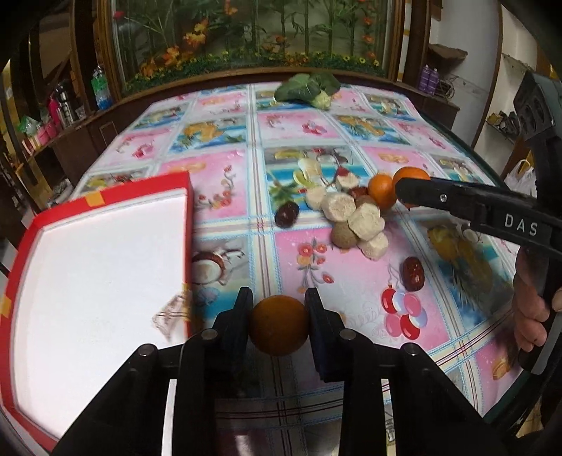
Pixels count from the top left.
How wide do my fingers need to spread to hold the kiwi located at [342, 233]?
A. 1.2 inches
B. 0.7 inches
B
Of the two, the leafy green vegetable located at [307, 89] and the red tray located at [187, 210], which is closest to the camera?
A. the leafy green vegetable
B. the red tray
B
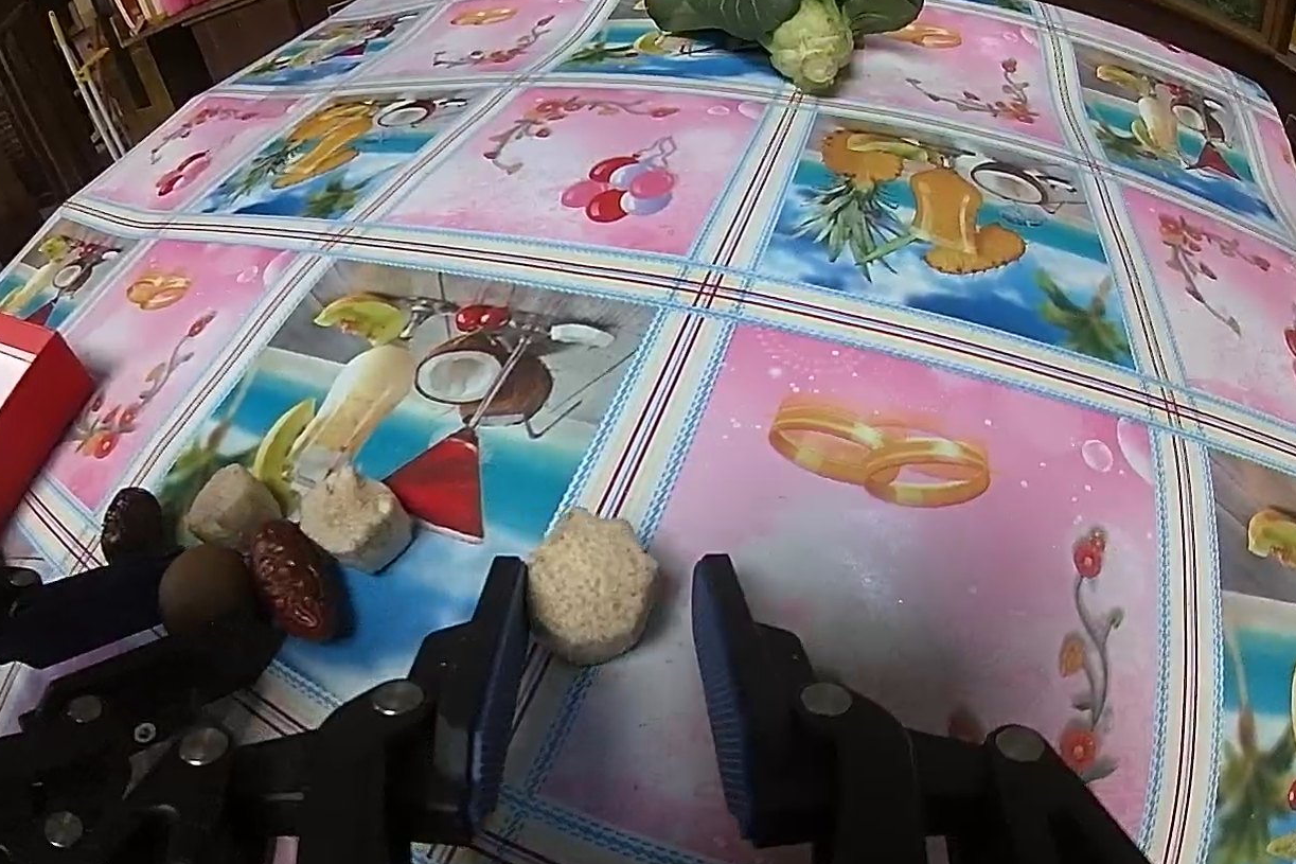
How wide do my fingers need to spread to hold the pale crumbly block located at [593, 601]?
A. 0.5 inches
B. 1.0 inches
B
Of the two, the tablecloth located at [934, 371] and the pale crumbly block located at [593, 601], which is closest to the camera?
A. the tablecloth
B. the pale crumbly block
B
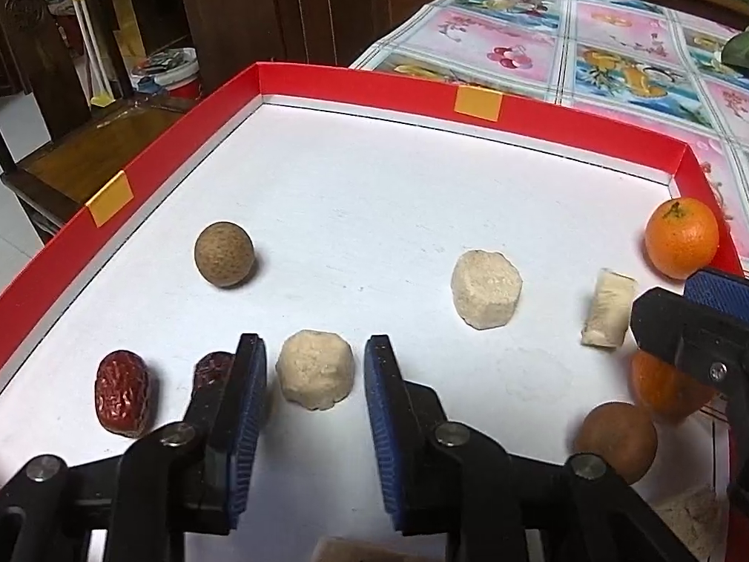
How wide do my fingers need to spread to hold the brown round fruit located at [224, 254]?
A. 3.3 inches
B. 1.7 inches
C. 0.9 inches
C
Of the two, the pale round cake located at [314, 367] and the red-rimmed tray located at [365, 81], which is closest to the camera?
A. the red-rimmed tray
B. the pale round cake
B
